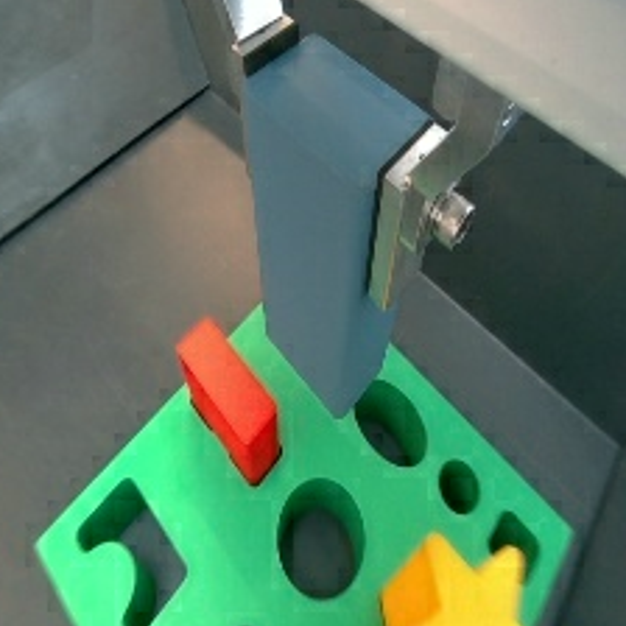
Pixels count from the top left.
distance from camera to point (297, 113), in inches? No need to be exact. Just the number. 5
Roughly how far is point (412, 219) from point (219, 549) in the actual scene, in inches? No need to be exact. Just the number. 8
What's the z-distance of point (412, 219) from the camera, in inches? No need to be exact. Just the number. 4
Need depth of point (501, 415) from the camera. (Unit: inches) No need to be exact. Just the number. 14
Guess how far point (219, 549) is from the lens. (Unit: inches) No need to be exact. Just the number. 10
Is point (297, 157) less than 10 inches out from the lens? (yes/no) Yes
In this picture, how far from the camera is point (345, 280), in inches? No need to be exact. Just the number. 5
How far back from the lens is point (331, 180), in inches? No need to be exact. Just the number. 5
